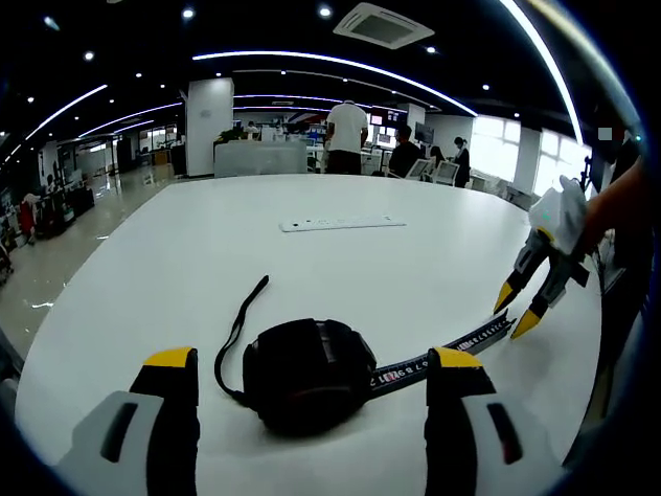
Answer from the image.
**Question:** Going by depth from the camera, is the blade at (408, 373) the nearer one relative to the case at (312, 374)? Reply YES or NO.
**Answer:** NO.

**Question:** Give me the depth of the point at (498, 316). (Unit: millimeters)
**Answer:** 244

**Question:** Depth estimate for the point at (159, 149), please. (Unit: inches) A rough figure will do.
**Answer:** 154

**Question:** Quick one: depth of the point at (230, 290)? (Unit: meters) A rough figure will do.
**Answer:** 0.25

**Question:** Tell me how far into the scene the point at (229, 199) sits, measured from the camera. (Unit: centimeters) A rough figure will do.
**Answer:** 59

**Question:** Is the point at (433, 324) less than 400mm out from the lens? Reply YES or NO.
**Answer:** YES.

